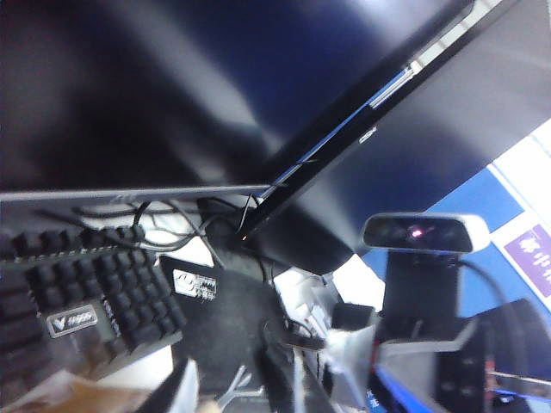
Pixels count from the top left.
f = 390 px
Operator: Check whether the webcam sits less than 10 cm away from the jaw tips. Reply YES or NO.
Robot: NO
